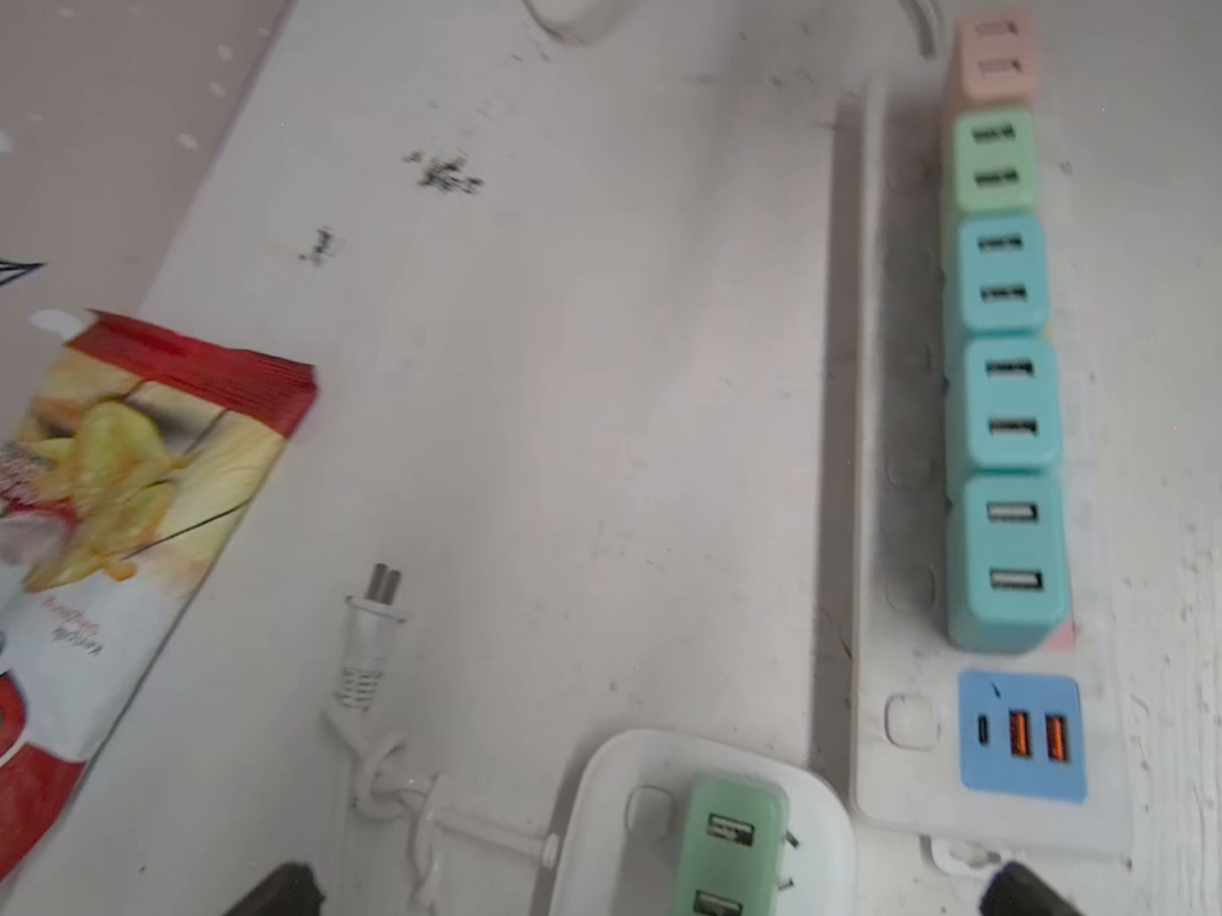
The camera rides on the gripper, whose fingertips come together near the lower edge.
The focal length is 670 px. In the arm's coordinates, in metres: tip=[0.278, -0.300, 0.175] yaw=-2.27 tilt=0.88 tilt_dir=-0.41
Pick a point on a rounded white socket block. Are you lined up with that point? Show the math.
Rounded white socket block: at (817, 911)
Where the gripper would land, going straight down: (753, 842)
Offset right in the picture ≈ 0.011 m
Offset up in the picture ≈ -0.021 m
Picture right, in the arm's axes = (cos(yaw), sin(yaw)) = (cos(-2.27), sin(-2.27)) = (-0.644, -0.765)
Picture up, in the arm's axes = (-sin(yaw), cos(yaw)) = (0.765, -0.644)
Move = offset right · picture right + offset up · picture up = 0.011 · (-0.644, -0.765) + (-0.021) · (0.765, -0.644) = (-0.023, 0.005) m
New position = tip + move = (0.278, -0.300) + (-0.023, 0.005) = (0.255, -0.295) m
Distance to move = √((-0.023)² + 0.005²) = 0.024 m
Lined up (within 0.02 m)? 0.024 ≥ 0.02, so no
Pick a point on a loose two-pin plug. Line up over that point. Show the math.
Loose two-pin plug: at (376, 629)
Where the gripper would land, going straight down: (753, 842)
Offset right in the picture ≈ -0.174 m
Offset up in the picture ≈ 0.075 m
Picture right, in the arm's axes = (cos(yaw), sin(yaw)) = (cos(-2.27), sin(-2.27)) = (-0.644, -0.765)
Picture up, in the arm's axes = (-sin(yaw), cos(yaw)) = (0.765, -0.644)
Move = offset right · picture right + offset up · picture up = -0.174 · (-0.644, -0.765) + 0.075 · (0.765, -0.644) = (0.169, 0.085) m
New position = tip + move = (0.278, -0.300) + (0.169, 0.085) = (0.447, -0.215) m
Distance to move = √(0.169² + 0.085²) = 0.189 m
Lined up before moving (within 0.02 m)? 0.189 ≥ 0.02, so no
